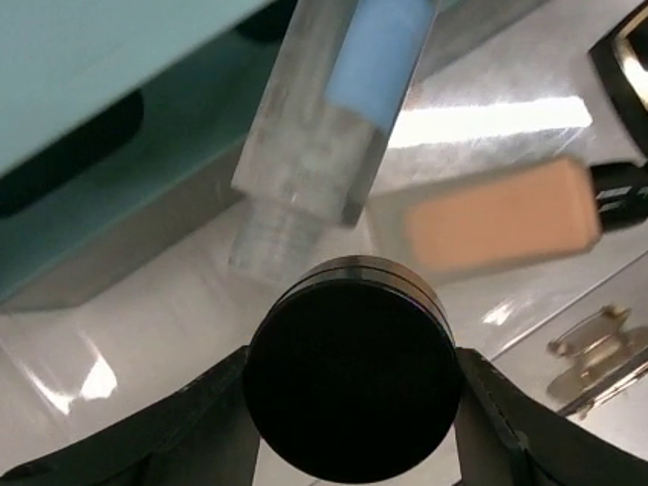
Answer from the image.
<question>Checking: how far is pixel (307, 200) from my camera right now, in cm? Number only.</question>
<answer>17.3</answer>
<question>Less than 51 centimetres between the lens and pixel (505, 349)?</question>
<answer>yes</answer>
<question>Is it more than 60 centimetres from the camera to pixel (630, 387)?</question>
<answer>no</answer>
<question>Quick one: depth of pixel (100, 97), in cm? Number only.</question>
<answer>14.1</answer>
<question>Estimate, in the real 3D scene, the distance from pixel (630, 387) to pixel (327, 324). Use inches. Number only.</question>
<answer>9.1</answer>
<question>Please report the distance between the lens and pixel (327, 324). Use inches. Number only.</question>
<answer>4.8</answer>
